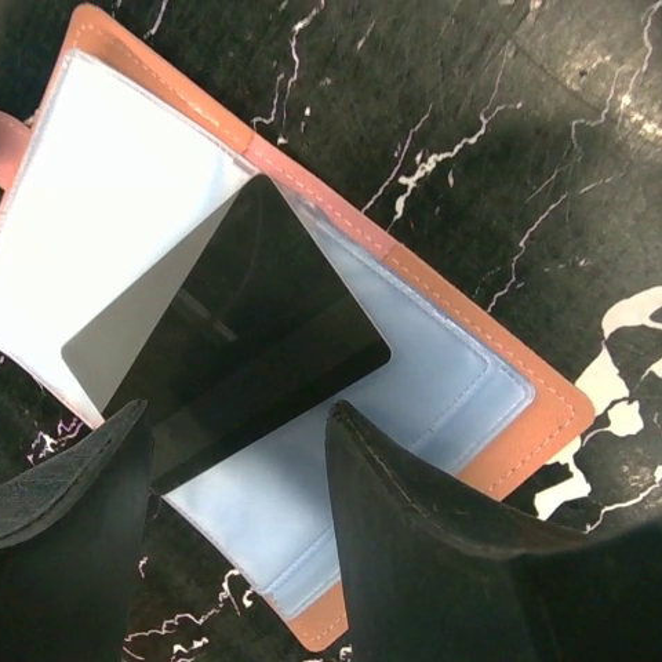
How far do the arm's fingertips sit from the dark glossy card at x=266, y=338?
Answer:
20 mm
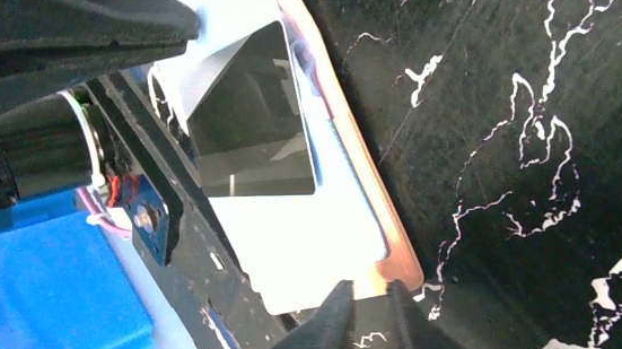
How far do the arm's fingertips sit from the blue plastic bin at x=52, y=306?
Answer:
355 mm
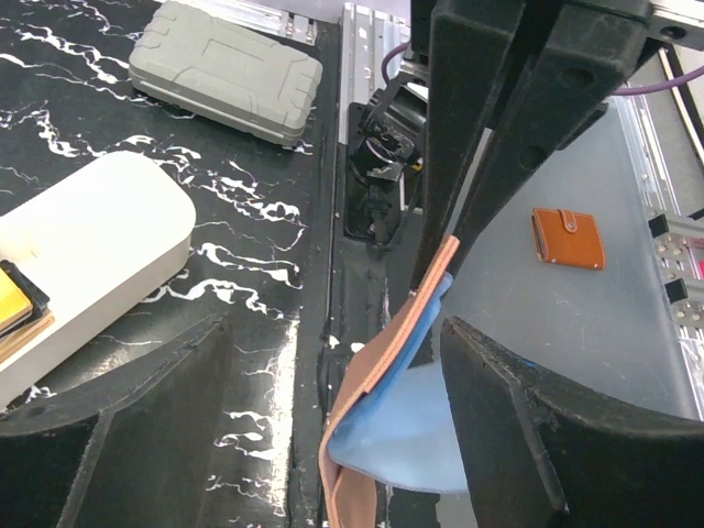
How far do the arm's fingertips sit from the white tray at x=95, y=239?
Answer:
381 mm
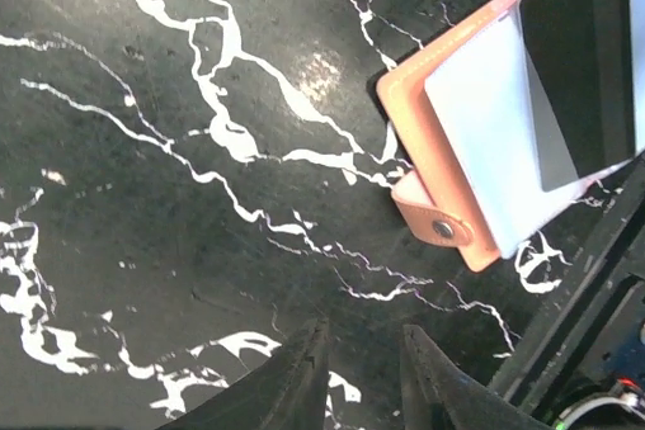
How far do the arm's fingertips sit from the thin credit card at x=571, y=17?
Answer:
170 mm
